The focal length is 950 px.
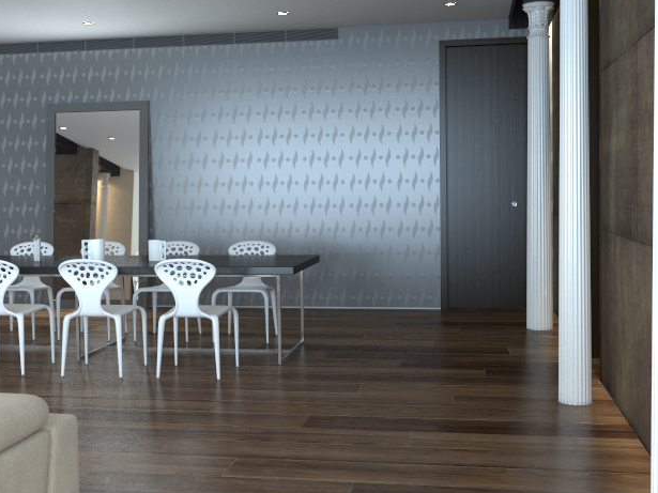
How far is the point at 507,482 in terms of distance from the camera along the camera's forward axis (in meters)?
4.19

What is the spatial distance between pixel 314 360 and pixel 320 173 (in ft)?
11.3

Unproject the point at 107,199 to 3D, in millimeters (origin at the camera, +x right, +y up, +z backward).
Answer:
(-2457, 522, -10421)

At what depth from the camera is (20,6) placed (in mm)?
8532

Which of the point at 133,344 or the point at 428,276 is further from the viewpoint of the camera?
the point at 428,276

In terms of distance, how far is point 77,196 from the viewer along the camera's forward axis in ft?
34.4

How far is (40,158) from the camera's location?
10625 millimetres

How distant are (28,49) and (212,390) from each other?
6226 millimetres

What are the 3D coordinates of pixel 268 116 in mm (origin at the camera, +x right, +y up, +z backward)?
(-660, 1411, -10210)

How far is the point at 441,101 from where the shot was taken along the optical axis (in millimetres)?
9919

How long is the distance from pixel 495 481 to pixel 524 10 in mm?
5402

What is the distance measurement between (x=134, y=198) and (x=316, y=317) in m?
2.51

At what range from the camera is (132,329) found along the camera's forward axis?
8.79 metres

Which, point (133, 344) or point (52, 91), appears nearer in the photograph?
point (133, 344)

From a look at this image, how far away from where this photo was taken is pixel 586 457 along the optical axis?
458 cm

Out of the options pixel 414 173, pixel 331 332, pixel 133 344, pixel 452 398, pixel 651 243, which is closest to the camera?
pixel 651 243

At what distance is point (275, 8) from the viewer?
8.88m

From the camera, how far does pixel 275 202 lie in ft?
33.7

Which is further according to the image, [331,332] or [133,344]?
[331,332]

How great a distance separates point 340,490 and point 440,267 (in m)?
6.12

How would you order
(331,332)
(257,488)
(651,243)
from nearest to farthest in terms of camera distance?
(257,488) < (651,243) < (331,332)

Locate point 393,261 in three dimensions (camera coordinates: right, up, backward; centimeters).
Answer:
(68, -16, -1011)

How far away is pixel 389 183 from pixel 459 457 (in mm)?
5736
